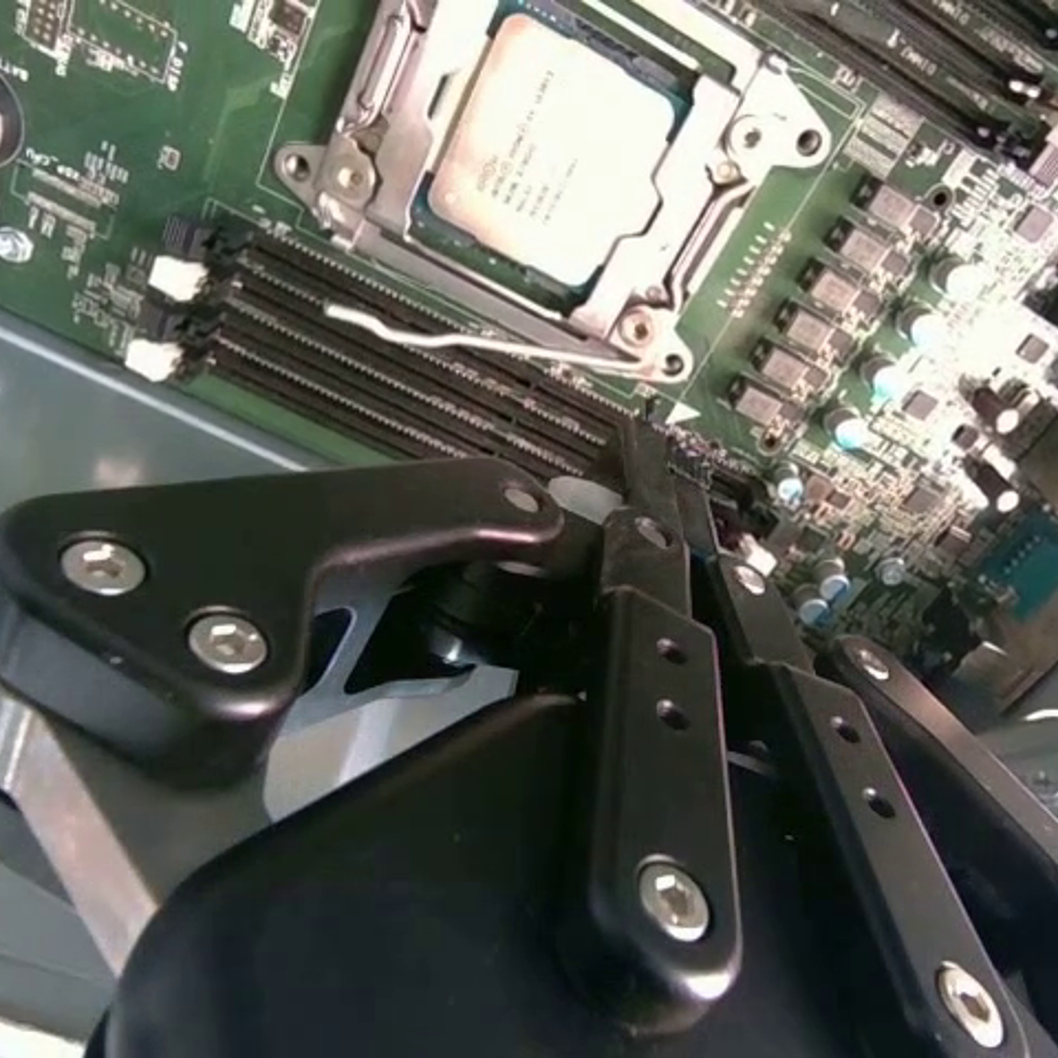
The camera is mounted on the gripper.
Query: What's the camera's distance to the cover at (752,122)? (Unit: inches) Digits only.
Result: 7
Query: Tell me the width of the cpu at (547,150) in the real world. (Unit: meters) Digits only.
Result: 0.04
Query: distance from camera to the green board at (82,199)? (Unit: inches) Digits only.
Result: 8
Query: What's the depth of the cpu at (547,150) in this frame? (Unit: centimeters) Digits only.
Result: 18
